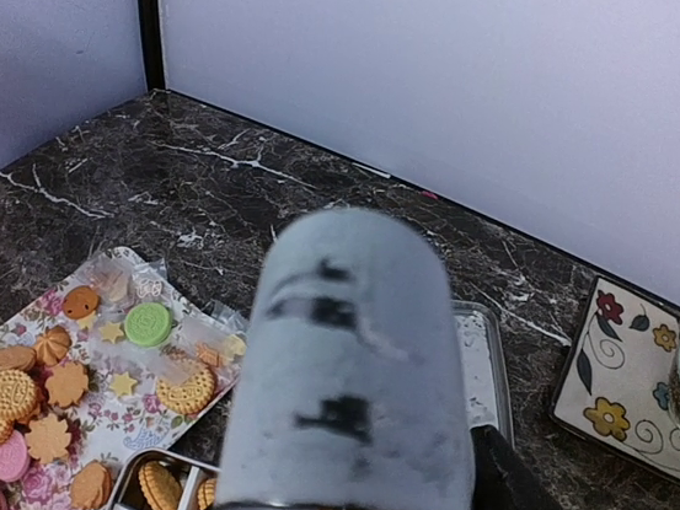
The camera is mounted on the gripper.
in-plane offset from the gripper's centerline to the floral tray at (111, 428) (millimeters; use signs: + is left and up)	(211, -161)
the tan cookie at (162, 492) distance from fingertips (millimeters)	53
